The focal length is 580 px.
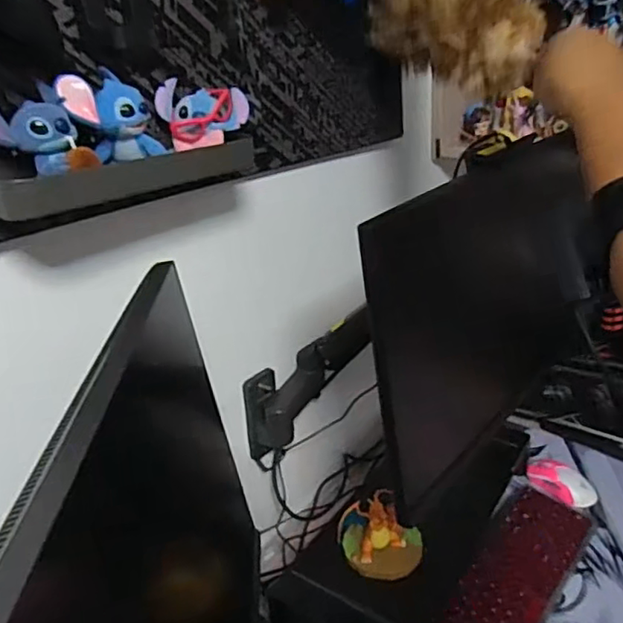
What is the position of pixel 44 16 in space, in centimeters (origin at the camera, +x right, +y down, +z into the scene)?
(-21.7, -24.0, 47.3)

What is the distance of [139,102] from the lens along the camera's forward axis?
51.8 centimetres

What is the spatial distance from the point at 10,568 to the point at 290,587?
65.8 centimetres

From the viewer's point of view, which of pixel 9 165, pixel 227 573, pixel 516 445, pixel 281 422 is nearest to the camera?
pixel 9 165

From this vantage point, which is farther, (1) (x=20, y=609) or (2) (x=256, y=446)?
(2) (x=256, y=446)

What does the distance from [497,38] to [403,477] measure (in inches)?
18.08

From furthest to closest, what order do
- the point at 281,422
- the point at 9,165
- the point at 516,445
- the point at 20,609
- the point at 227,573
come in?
the point at 516,445 > the point at 281,422 > the point at 227,573 > the point at 20,609 > the point at 9,165

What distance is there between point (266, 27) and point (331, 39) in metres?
0.128

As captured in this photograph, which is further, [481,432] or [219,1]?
[481,432]

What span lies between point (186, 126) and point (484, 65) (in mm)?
321

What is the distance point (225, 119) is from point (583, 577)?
0.842 metres

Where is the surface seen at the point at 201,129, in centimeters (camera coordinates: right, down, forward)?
(-11.4, -18.8, 60.0)

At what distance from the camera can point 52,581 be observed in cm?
68.3

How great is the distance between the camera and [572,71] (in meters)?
0.423

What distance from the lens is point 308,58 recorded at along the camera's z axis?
0.791m

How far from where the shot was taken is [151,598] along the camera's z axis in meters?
0.727

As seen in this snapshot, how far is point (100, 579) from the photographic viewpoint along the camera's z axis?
27.90 inches

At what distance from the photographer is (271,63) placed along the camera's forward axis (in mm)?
744

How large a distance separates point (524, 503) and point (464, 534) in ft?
0.511

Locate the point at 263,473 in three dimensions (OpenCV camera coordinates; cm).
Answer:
(-7.5, 25.7, 93.8)

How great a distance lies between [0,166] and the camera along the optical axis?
1.695 feet

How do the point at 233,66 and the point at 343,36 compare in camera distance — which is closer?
the point at 233,66

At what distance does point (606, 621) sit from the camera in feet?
2.691
